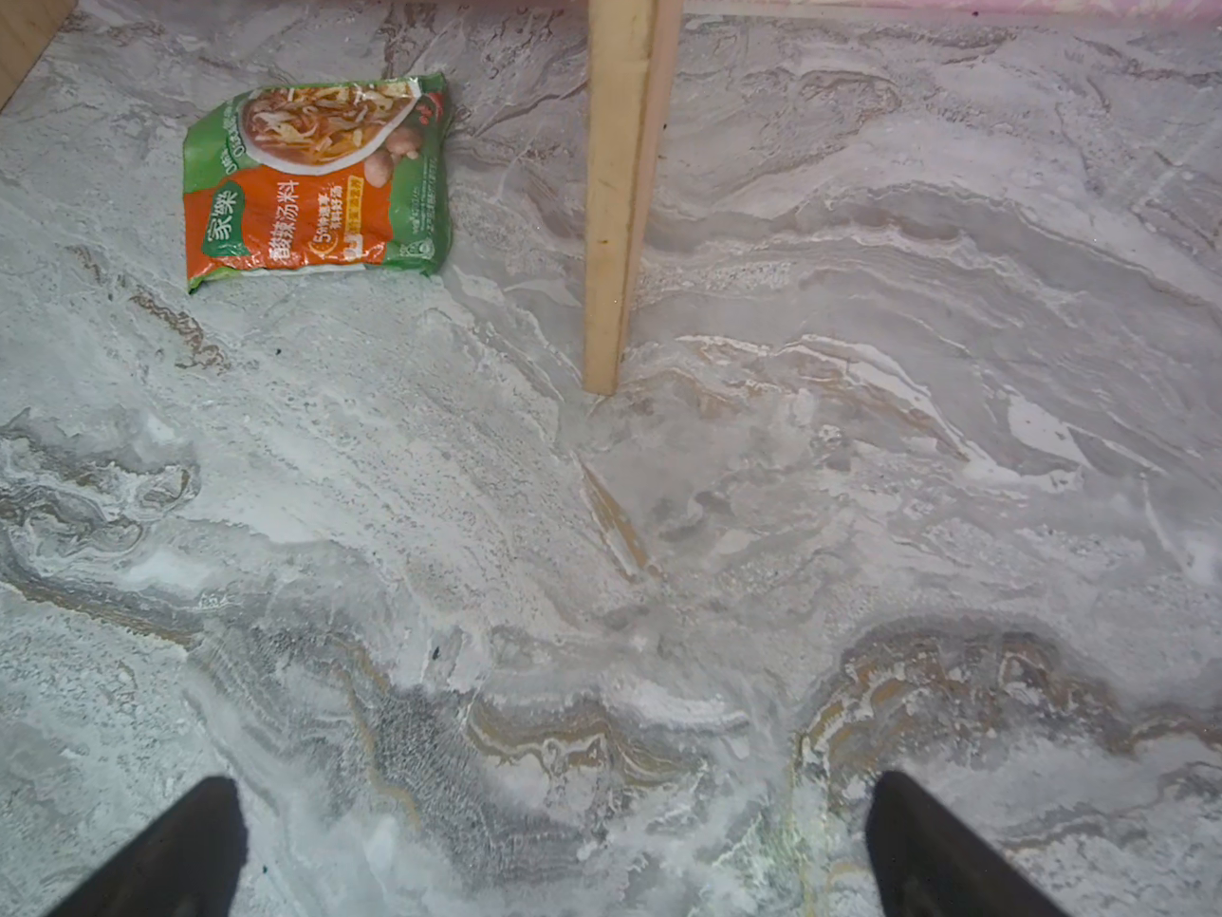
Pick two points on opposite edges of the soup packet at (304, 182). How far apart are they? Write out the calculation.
True span ≈ 14.3 cm
Edge pixels: (184, 191), (444, 172)
Span in the image = √((444 − 184)² + (191 − 172)²) = 261 px
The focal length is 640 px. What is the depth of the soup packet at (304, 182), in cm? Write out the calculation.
Distance = focal length × true span ÷ span in the image = 640 × 14.3 ÷ 261 = 35.1 cm
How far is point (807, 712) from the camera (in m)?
0.237
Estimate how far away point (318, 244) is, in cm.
31.4
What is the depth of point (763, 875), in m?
0.218
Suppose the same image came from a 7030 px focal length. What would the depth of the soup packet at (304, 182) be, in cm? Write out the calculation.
Distance = focal length × true span ÷ span in the image = 7030 × 14.3 ÷ 261 = 385.2 cm
